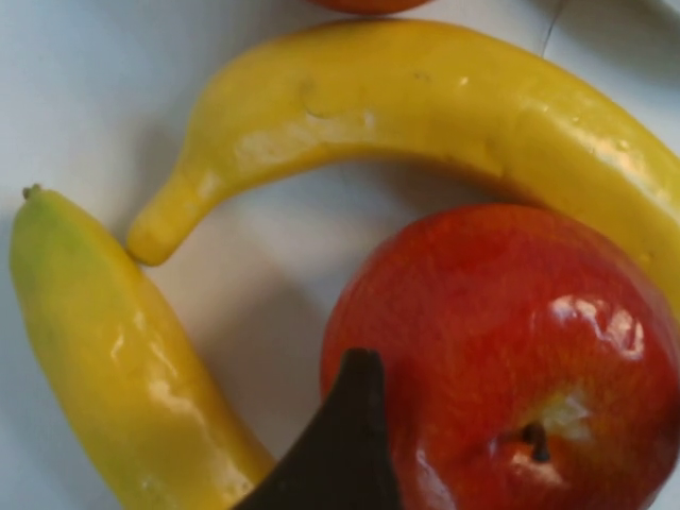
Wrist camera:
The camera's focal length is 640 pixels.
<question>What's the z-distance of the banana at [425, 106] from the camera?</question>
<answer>15.4 cm</answer>
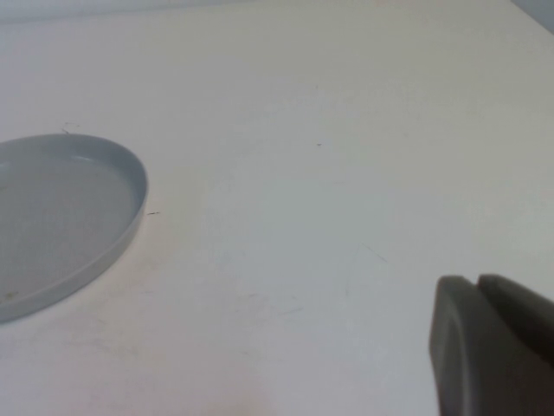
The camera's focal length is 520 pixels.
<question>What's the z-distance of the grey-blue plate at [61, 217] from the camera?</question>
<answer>37.3 cm</answer>
